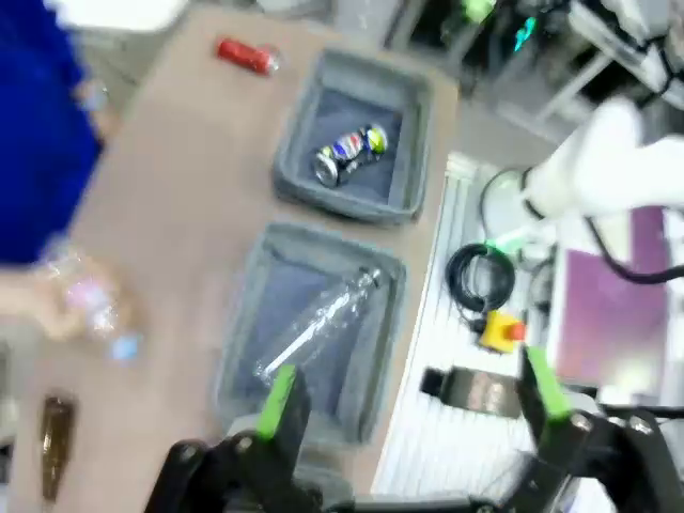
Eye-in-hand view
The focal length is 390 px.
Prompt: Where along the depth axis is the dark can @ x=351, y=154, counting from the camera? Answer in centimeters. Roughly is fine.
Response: 61 centimeters

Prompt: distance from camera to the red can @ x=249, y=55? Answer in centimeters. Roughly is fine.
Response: 63 centimeters

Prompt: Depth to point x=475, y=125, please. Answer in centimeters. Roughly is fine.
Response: 183 centimeters

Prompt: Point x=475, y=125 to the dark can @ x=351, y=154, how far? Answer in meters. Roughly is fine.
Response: 1.49 meters

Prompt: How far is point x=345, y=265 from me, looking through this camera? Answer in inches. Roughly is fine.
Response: 23 inches

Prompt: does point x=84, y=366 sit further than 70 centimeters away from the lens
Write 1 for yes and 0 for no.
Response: 0

